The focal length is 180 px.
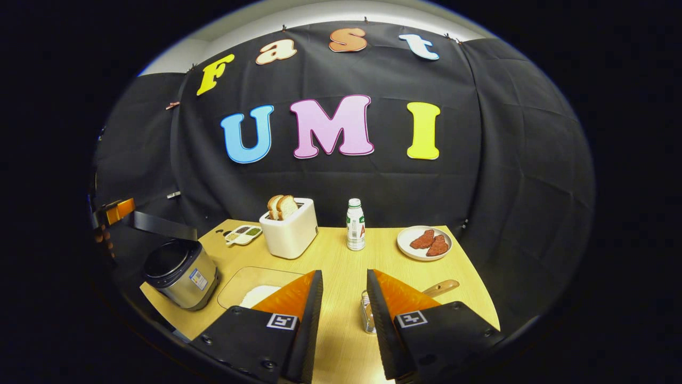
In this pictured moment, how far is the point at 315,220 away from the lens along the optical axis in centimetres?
66.7

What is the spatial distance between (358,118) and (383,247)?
605 millimetres

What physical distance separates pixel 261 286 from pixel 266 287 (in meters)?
0.013

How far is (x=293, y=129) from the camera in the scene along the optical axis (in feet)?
2.305

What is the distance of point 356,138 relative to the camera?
70.1 centimetres

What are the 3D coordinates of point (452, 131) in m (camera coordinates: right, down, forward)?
(0.534, -0.361, 0.637)

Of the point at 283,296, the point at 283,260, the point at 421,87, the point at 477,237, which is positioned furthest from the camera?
the point at 477,237

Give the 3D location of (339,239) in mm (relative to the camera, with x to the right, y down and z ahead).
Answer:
(-9, 186, 642)

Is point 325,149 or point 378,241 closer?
point 378,241

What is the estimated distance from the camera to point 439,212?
775mm

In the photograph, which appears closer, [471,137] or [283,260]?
[283,260]

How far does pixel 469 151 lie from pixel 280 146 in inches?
37.05

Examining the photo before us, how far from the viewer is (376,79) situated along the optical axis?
1.953 ft

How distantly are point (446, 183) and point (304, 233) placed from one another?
70.2cm

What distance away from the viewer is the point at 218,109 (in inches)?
25.71

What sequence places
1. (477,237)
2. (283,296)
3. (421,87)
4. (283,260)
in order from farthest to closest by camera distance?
(477,237)
(421,87)
(283,260)
(283,296)

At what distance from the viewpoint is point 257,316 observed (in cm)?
6.1

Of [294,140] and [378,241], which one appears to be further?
[294,140]

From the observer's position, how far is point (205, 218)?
799 millimetres

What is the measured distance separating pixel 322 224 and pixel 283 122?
1.970 ft

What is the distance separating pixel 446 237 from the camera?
51.9cm

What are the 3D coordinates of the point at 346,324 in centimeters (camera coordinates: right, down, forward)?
(1.0, 31.4, 27.3)

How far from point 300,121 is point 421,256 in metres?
0.773
